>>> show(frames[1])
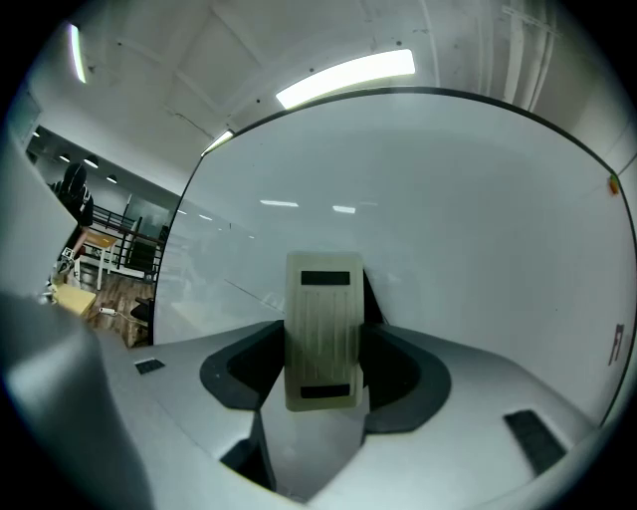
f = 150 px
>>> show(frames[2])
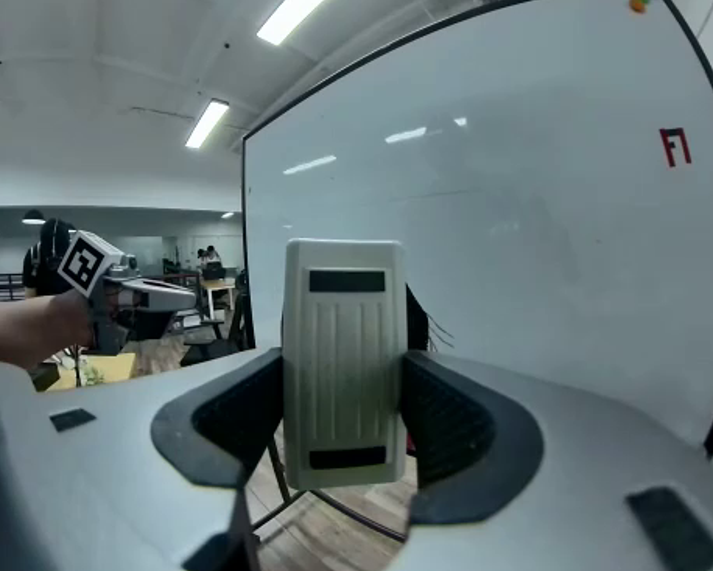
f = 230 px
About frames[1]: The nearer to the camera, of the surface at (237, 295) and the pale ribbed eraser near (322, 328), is the pale ribbed eraser near (322, 328).
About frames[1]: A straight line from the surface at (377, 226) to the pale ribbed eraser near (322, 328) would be 4 inches long.
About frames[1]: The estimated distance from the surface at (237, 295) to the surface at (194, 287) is 5 inches.
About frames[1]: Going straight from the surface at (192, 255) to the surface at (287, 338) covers 12 inches.
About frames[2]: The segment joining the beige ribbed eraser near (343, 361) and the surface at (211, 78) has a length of 154 inches.
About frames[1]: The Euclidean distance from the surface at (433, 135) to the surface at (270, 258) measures 9 inches.
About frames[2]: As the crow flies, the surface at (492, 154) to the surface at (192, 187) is 196 inches.
